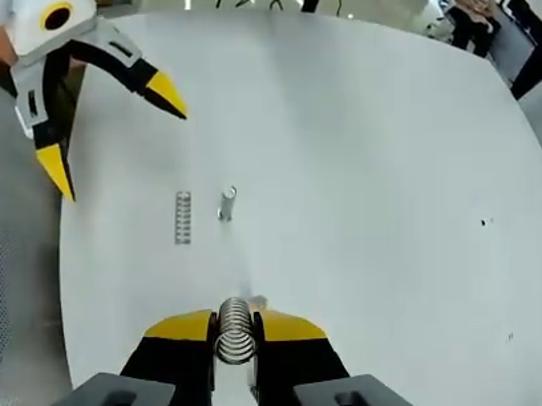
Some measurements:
What's the z-distance of the surface at (75,293) from the camera (cm)? 21.4 cm
Along the viewing direction, how far away is the surface at (290,85) (cm)? 37.8 cm
How far does the camera sit from the surface at (441,24) (cm)? 242.2 cm
How do the surface at (413,353) and the surface at (437,163) compare, which is closer to the camera? the surface at (413,353)
At what distance from the camera does the surface at (124,319) appear (cm)? 21.9 cm
Compute the depth of the surface at (24,228) in camera coordinates. Measure in cm. 21.2 cm
Determine the distance from the surface at (437,163) to the surface at (441,24). Measure in cm. 344.1 cm
How much is the distance from the surface at (290,85) to the surface at (24,228) (cm)? 38.8 cm
